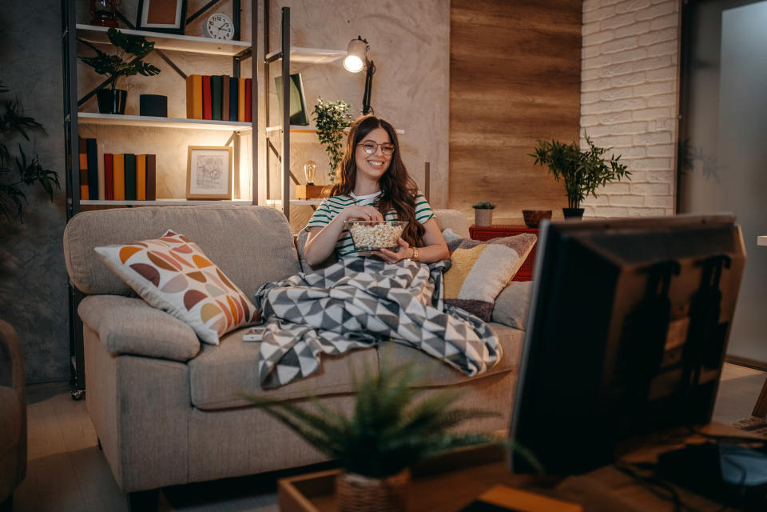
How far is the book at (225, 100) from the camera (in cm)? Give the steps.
Edges: (226, 75), (225, 121)
Actual size ≈ 22.5 cm
Size in pixels = √((226 − 225)² + (121 − 75)²) = 46 px
Focal length ≈ 670 px
Depth = focal length × actual size / size in pixels = 670 × 22.5 / 46 = 327.7 cm
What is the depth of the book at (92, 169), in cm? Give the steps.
Edges: (91, 138), (94, 199)
Actual size ≈ 27.8 cm
Size in pixels = √((94 − 91)² + (199 − 138)²) = 61 px
Depth = focal length × actual size / size in pixels = 670 × 27.8 / 61 = 305.3 cm
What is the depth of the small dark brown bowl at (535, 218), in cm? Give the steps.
Edges: (522, 214), (552, 215)
Actual size ≈ 17.5 cm
Size in pixels = √((552 − 522)² + (215 − 214)²) = 30 px
Depth = focal length × actual size / size in pixels = 670 × 17.5 / 30 = 390.8 cm
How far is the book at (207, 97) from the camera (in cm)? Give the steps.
Edges: (206, 75), (207, 120)
Actual size ≈ 21.7 cm
Size in pixels = √((207 − 206)² + (120 − 75)²) = 45 px
Depth = focal length × actual size / size in pixels = 670 × 21.7 / 45 = 323.1 cm
